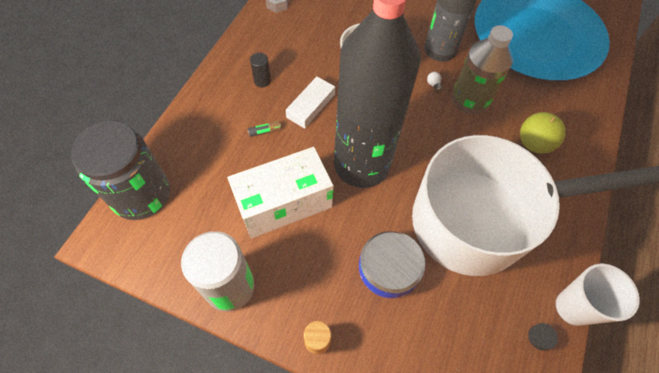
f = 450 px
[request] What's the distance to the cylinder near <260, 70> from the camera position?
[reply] ~72.5 centimetres.
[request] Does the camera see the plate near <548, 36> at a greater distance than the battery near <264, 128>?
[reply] Yes.
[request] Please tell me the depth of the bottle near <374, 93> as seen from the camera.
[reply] ~48.5 centimetres.
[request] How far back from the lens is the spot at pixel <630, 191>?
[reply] ~79.8 centimetres.
